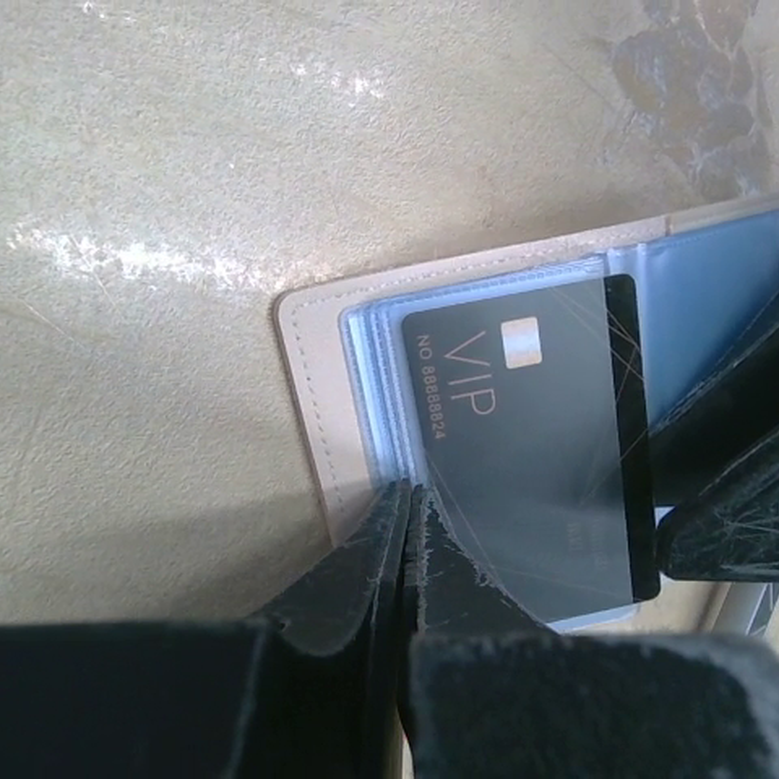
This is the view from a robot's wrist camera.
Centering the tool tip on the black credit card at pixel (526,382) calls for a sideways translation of 27 mm right.
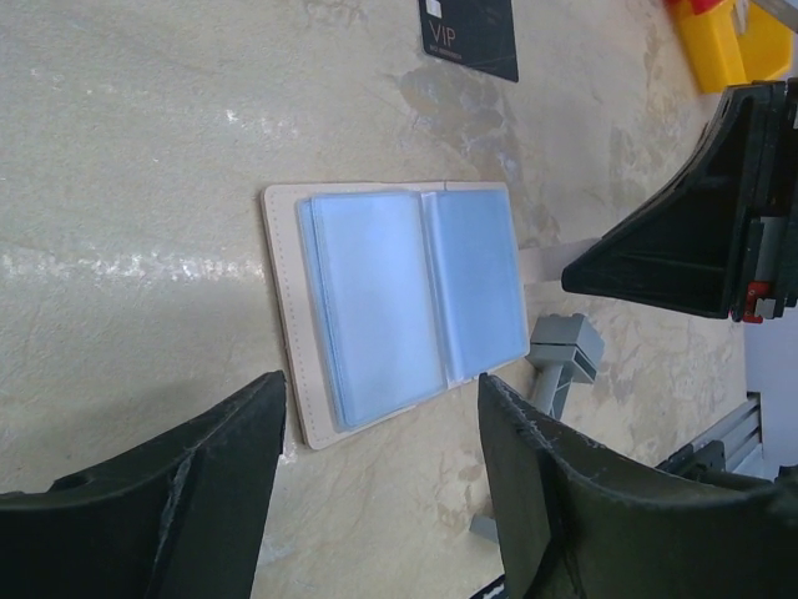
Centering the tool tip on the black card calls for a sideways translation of 42 mm right.
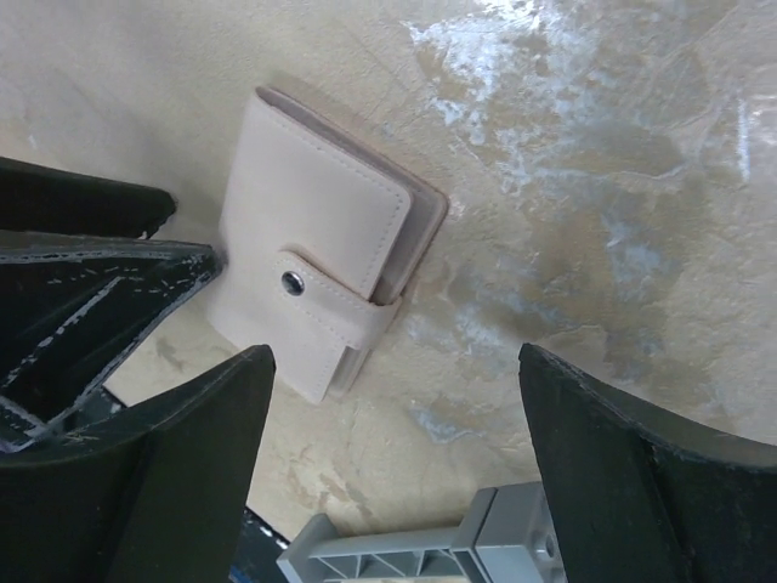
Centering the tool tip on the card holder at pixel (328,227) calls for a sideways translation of 22 mm left.
